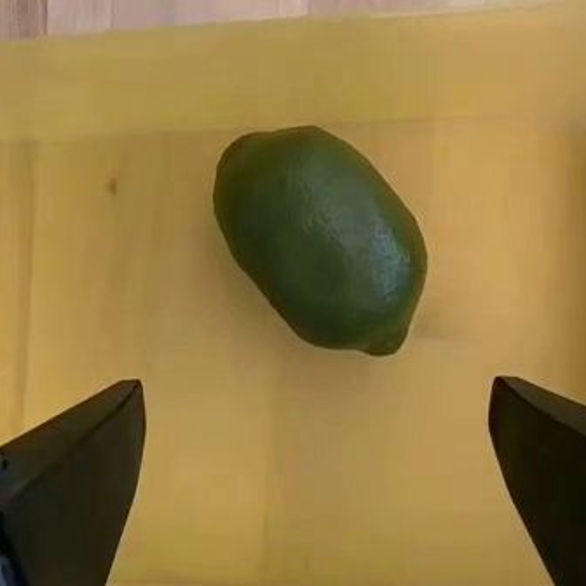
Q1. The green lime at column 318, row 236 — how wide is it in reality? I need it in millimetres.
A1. 48

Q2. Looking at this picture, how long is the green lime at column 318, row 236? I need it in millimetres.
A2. 75

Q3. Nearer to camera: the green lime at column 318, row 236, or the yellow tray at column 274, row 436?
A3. green lime

